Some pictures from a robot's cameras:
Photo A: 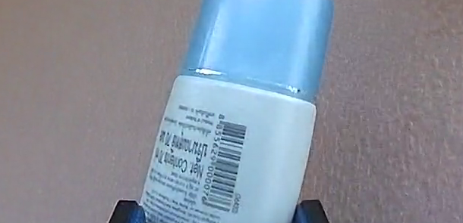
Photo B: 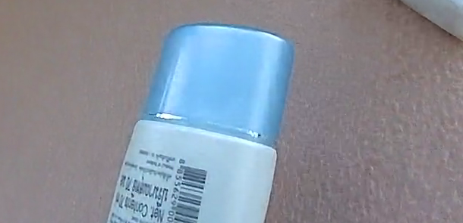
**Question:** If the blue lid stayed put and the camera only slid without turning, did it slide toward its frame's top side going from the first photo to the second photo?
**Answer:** yes

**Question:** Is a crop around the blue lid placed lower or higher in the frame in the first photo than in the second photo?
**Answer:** higher

